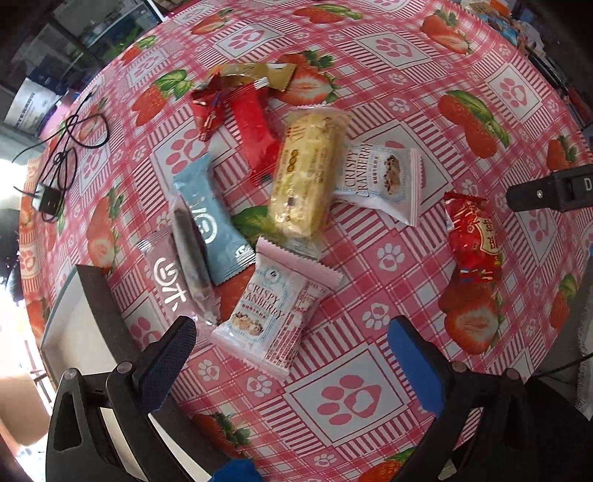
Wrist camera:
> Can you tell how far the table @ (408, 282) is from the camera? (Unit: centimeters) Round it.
15 centimeters.
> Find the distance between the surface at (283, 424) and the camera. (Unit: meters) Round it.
0.14 meters.
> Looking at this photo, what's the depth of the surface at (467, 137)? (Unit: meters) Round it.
0.15 meters.
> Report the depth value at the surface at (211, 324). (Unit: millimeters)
148 millimeters.
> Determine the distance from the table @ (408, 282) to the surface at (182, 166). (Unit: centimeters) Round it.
20 centimeters.
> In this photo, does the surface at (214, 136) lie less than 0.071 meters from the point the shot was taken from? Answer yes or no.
No.
